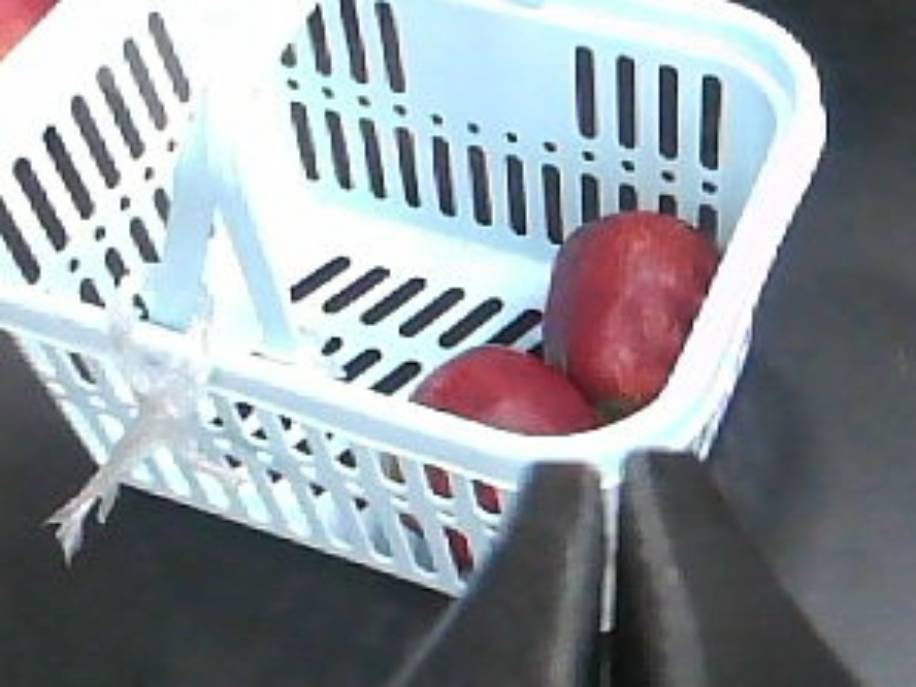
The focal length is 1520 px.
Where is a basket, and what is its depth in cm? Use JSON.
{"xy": [289, 156], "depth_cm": 65.0}
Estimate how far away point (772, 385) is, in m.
0.603
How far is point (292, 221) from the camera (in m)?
0.662
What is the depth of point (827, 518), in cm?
56.2
